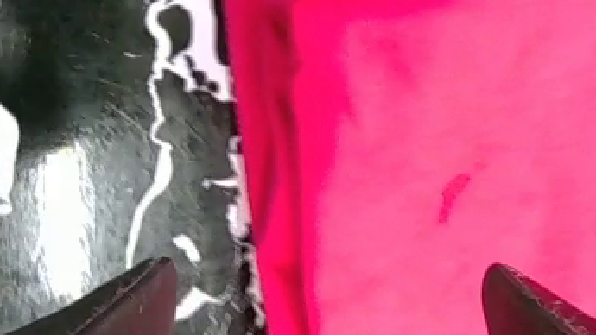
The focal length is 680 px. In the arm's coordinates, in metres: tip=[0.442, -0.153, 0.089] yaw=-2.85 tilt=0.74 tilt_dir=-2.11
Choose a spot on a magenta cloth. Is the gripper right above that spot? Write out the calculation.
Magenta cloth: at (505, 59)
Where the gripper would land: (197, 180)
Gap right in the image ≈ 0.093 m
Gap up in the image ≈ 0.034 m
Image right, in the arm's axes = (cos(yaw), sin(yaw)) = (cos(-2.85), sin(-2.85)) = (-0.958, -0.287)
Image up, in the arm's axes = (-sin(yaw), cos(yaw)) = (0.287, -0.958)
Move = gap right × image right + gap up × image up = 0.093 × (-0.958, -0.287) + 0.034 × (0.287, -0.958) = (-0.079, -0.059) m
Goal = tip + move = (0.442, -0.153) + (-0.079, -0.059) = (0.363, -0.212) m
Length of the move = √((-0.079)² + (-0.059)²) = 0.099 m
Lined up (within 0.02 m)? 0.099 ≥ 0.02, so no
